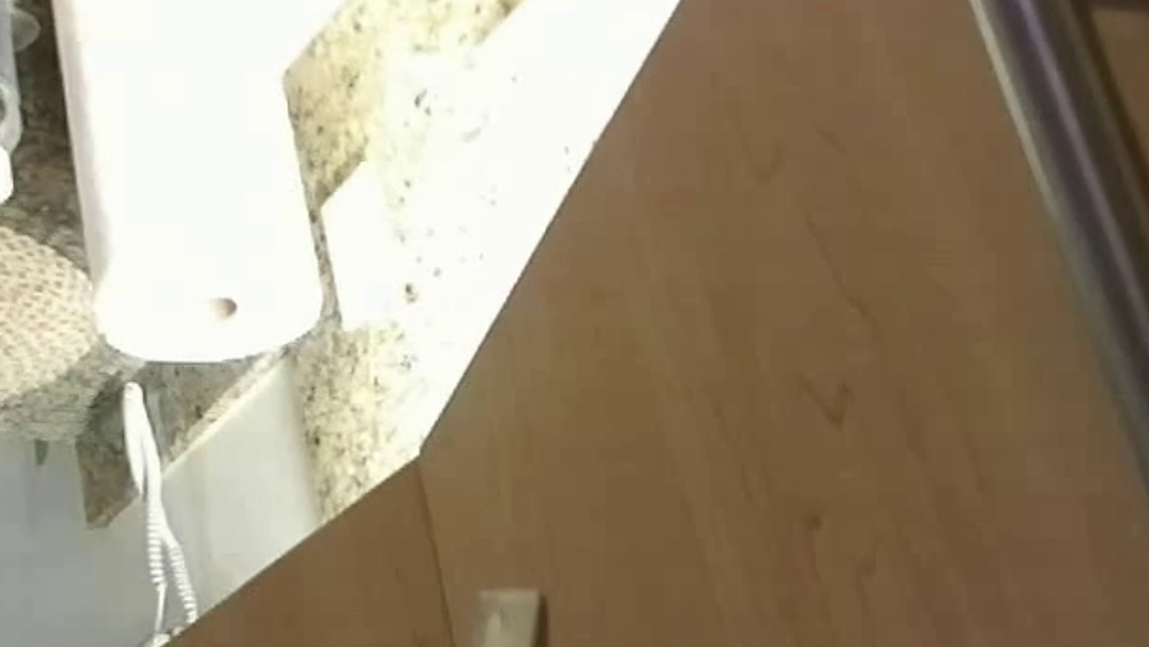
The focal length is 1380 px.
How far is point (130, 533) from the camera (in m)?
1.46
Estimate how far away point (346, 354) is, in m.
1.14
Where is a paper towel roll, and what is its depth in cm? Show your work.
Location: (185, 143)
Endpoints: (74, 154), (290, 123)
Apparent span = sqrt((290 - 74)**2 + (154 - 123)**2) = 218 px
Physical span ~ 15.3 cm
Distance = focal length * physical span / apparent span = 1380 * 15.3 / 218 = 96.9 cm
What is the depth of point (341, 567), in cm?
55.3
